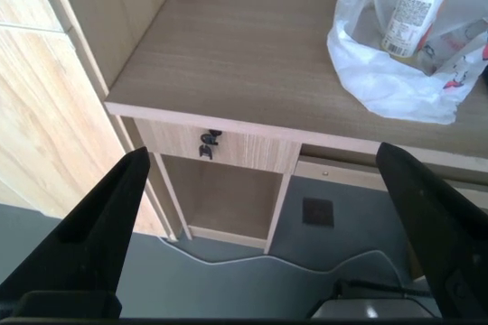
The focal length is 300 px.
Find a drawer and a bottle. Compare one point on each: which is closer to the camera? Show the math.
Drawer: at (253, 152), depth ~ 53.5 cm
Bottle: at (413, 16), depth ~ 46.3 cm
Depths: 46.3 < 53.5
Closer: bottle
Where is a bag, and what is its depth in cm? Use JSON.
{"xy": [417, 93], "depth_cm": 40.7}
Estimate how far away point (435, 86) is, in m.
0.398
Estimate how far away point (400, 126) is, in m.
0.450
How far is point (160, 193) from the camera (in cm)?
78.9
